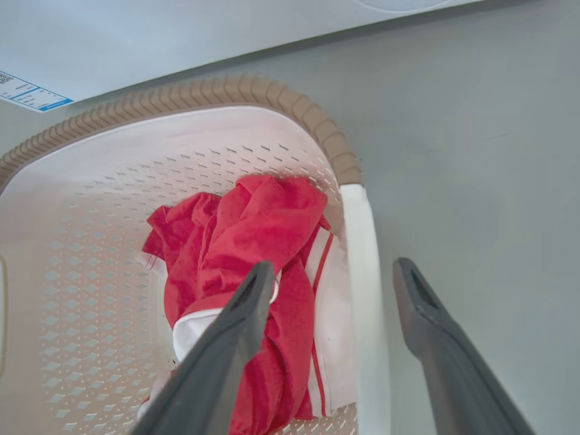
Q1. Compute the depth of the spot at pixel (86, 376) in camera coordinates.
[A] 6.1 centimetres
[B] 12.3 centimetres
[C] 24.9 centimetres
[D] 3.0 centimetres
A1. C

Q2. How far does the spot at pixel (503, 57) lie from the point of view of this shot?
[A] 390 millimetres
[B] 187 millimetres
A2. B

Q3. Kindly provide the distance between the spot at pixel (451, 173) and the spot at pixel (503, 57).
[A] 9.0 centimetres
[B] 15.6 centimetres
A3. A

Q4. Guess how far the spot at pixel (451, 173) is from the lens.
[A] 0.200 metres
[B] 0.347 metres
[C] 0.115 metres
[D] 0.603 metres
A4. A

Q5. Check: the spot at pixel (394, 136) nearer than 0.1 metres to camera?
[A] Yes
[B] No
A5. B

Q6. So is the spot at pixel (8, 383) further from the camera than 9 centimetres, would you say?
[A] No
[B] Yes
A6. B

